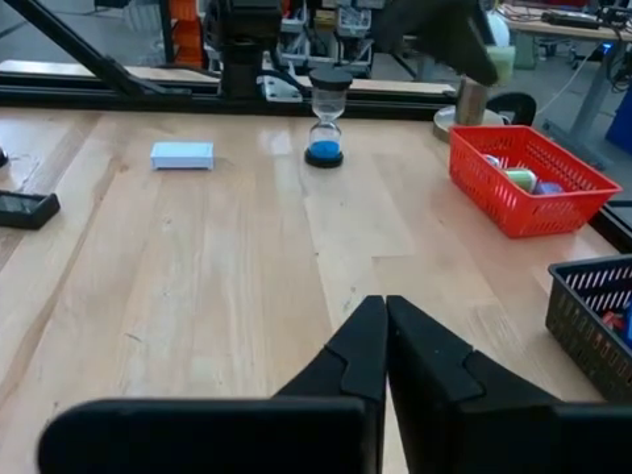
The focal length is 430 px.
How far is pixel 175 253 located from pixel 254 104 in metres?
0.30

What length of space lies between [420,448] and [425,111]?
2.029ft

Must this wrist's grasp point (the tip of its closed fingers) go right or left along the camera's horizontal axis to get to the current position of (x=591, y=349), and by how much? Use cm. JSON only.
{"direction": "right", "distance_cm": 16.2}

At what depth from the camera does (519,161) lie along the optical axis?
1.673ft

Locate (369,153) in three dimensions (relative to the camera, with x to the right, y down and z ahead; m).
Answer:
(0.067, -0.104, 0.531)

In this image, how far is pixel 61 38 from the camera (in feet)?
1.71

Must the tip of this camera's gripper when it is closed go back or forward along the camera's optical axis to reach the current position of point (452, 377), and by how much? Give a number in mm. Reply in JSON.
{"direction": "back", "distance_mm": 45}

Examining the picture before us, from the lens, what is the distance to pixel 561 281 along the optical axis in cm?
28.0

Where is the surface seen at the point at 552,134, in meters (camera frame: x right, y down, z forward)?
(1.623, -0.699, 2.823)

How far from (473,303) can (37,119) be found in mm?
538

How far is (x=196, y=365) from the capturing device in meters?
0.27

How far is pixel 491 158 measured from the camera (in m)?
0.50

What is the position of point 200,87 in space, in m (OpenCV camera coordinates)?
(-0.159, -0.207, 0.603)

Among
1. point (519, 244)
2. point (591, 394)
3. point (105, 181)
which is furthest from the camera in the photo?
point (105, 181)

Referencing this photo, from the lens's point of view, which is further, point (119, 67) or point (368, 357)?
point (119, 67)

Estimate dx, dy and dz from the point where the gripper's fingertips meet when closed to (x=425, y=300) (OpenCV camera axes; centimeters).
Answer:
(6.9, 3.1, 22.2)

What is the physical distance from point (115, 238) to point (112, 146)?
0.17 metres

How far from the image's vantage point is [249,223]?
394 millimetres

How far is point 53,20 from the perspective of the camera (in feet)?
1.68

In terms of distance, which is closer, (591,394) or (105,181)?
(591,394)

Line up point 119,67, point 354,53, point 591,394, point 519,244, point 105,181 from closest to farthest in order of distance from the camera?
point 591,394 < point 519,244 < point 105,181 < point 119,67 < point 354,53

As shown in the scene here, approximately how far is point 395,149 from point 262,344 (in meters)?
0.35

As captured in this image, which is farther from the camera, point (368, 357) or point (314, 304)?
point (314, 304)

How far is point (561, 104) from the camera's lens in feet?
10.71

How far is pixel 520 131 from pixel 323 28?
181.6 centimetres

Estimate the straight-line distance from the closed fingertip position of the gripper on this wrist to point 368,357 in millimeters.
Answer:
38

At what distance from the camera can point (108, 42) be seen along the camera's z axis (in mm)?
3122
